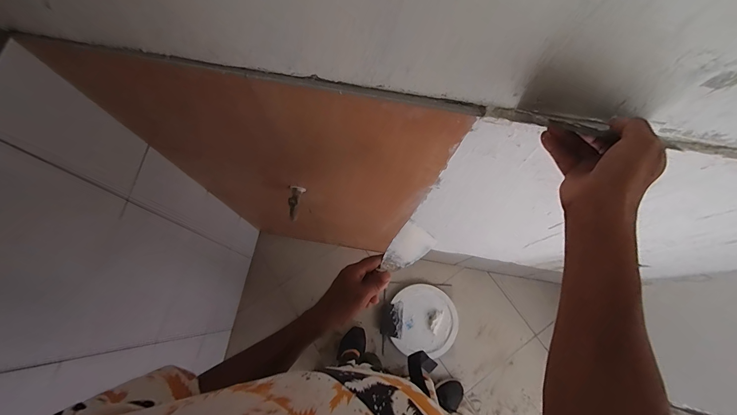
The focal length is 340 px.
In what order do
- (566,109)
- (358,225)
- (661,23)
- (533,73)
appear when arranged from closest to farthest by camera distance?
(661,23), (533,73), (566,109), (358,225)

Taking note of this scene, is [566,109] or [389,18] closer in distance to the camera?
[389,18]

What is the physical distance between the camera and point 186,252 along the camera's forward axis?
1.027 metres

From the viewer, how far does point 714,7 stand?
261mm

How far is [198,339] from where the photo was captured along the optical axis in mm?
1172

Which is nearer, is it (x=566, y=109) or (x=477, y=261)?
(x=566, y=109)

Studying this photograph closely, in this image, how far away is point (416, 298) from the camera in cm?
158.1

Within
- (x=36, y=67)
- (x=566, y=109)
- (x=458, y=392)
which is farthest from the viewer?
(x=458, y=392)

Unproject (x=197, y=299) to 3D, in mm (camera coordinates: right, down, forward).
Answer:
(-596, 321, 1169)

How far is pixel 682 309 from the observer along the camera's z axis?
103.9 centimetres

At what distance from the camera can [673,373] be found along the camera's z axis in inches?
40.81

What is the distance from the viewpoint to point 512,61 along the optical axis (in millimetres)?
346

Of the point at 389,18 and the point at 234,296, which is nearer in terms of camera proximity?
the point at 389,18

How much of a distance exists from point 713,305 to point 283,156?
1246mm

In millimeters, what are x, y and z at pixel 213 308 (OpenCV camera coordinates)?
(-597, 387, 1292)

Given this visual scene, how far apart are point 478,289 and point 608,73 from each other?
141.9 centimetres

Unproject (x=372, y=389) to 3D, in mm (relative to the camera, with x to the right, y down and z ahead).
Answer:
(4, 207, 382)

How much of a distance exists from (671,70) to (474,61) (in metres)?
0.183

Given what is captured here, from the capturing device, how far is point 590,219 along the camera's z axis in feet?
0.980

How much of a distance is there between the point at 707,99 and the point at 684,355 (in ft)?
3.474

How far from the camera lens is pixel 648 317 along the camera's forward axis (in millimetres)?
1149

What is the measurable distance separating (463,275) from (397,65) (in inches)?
56.06

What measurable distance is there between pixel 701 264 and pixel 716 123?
0.769m
